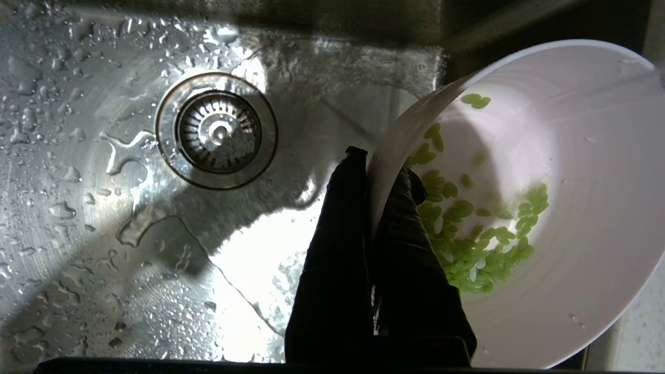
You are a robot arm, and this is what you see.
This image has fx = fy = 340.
1. Range to the surface at (123, 172), in mm?
318 mm
2. Range to the surface at (257, 262), in mm?
358 mm
3. Range to the surface at (344, 102), in mm?
340 mm
4. Range to the surface at (337, 80), in mm?
336 mm
5. Range to the surface at (353, 102), in mm?
341 mm
6. Range to the surface at (316, 114), in mm?
338 mm
7. From the camera, how far is the surface at (407, 64), in mm?
347 mm
